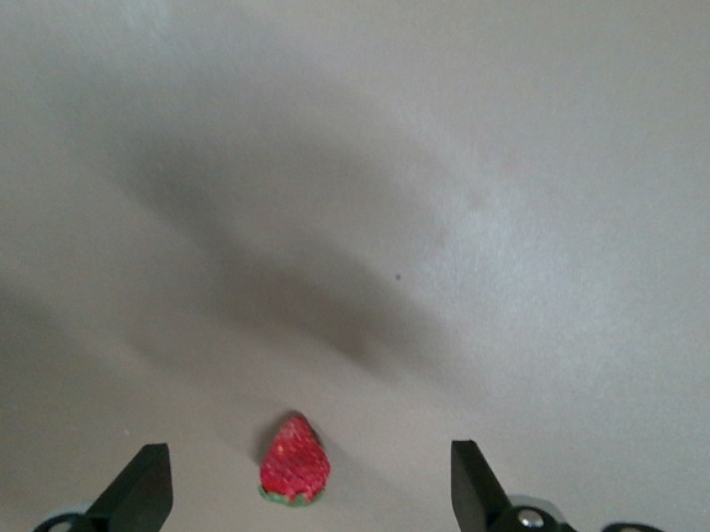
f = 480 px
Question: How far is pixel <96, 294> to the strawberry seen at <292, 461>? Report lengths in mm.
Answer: 117

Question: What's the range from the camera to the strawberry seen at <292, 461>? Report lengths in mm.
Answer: 203

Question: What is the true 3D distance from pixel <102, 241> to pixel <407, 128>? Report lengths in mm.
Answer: 143

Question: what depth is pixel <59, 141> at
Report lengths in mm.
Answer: 205

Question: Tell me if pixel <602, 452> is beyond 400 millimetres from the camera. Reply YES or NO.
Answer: NO

